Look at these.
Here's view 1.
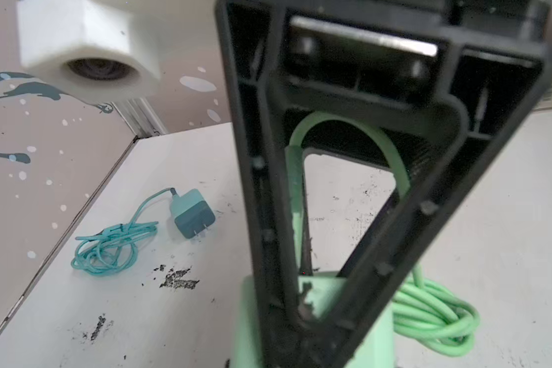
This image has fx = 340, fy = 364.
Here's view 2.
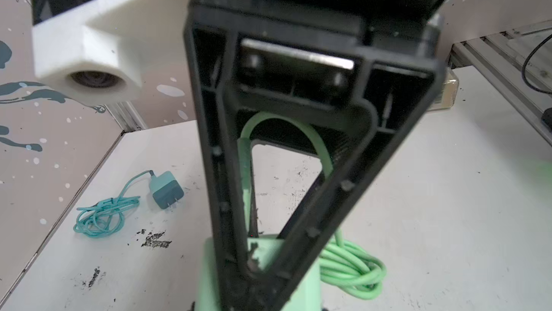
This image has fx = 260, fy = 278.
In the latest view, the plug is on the left.
